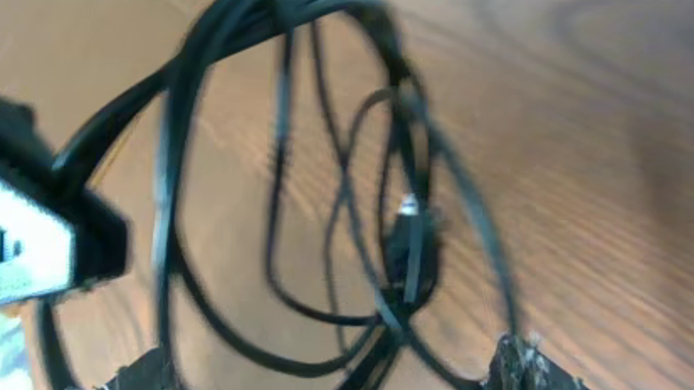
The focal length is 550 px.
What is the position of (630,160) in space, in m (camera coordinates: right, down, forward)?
(0.176, -0.021, 0.349)

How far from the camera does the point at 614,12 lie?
15.71 inches

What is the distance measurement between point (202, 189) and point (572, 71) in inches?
17.23

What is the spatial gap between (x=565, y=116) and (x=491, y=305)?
0.142m

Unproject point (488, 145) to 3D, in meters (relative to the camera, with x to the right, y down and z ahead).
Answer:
(0.107, -0.038, 0.422)

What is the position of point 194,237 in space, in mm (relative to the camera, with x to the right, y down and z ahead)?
(-181, 51, 634)

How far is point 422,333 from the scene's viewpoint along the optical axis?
1.285ft

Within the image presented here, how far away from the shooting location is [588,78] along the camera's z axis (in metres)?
0.391

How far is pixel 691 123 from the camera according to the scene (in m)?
0.335

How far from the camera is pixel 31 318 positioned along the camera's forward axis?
84.8 centimetres

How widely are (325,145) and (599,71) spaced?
0.841ft

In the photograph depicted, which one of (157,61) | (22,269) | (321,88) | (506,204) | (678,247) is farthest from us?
(157,61)

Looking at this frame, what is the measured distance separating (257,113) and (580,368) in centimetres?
45.7

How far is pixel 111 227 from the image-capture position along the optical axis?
12.9cm

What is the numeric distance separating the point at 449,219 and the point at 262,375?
214 millimetres

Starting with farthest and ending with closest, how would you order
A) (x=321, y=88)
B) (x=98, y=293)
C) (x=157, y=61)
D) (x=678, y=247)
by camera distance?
(x=157, y=61) > (x=98, y=293) > (x=321, y=88) > (x=678, y=247)

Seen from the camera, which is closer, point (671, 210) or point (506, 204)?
point (671, 210)

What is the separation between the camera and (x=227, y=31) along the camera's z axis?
13.1 centimetres

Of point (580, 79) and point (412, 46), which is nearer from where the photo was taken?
point (580, 79)

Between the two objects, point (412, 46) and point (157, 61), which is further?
point (157, 61)

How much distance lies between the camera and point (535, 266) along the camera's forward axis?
0.360 meters

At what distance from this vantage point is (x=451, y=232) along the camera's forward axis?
410 mm

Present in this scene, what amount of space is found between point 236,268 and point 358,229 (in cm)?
15.8
